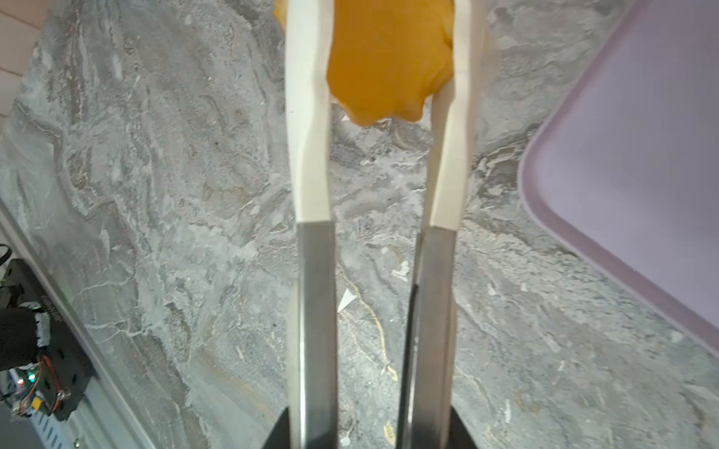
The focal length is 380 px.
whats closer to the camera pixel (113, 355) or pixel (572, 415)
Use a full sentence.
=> In this photo, of pixel (113, 355) and pixel (572, 415), the one closer to the camera is pixel (572, 415).
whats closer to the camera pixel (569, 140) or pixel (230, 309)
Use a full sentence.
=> In this photo, of pixel (569, 140) and pixel (230, 309), the one closer to the camera is pixel (569, 140).
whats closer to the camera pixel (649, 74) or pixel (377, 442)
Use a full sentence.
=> In this photo, of pixel (649, 74) and pixel (377, 442), the one closer to the camera is pixel (649, 74).
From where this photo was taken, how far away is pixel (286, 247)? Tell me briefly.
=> Looking through the camera, pixel (286, 247) is about 0.314 m away.
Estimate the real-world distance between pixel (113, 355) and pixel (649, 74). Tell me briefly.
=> Straight-line distance, pixel (113, 355) to pixel (649, 74): 0.514 m.
